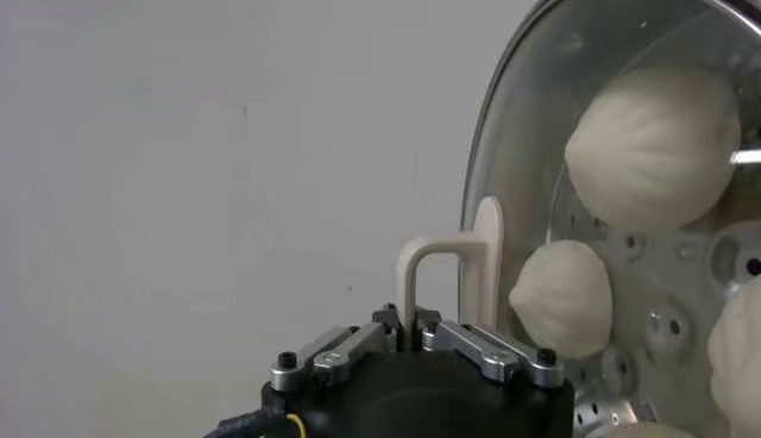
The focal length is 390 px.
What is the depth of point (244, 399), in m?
0.528
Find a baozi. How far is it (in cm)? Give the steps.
Position in the image: (561, 300)
Edges: (536, 250), (596, 350)
Size in pixels = √((596 - 536)² + (350 - 250)²) = 117 px
True size ≈ 7.2 cm
Depth = focal length · true size / size in pixels = 390 · 7.2 / 117 = 24.0 cm
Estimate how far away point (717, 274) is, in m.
0.173
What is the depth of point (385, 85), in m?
0.498
